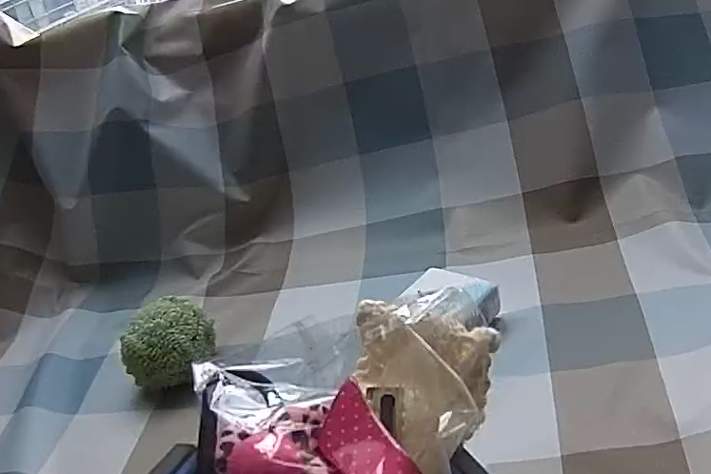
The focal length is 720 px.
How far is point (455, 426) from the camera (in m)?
0.12
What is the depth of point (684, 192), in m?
0.48
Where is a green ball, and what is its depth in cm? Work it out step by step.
Pixel: (168, 336)
Opposite edges: (135, 381), (197, 305)
Size in the image = sqrt((197 - 135)^2 + (381 - 305)^2) = 98 px
Real size ≈ 6.6 cm
Distance from the camera = focal length * real size / size in the image = 720 * 6.6 / 98 = 48.5 cm
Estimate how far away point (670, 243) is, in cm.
45.4
